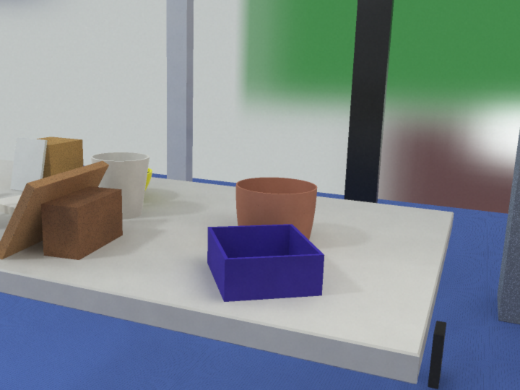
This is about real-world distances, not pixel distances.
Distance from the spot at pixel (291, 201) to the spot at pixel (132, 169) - 27 cm
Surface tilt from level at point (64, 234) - 90 deg
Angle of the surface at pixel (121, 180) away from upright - 8 deg
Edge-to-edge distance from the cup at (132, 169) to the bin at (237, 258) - 23 cm
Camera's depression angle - 13 deg
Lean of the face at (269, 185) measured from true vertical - 1 deg
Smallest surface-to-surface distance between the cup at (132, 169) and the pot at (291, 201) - 17 cm
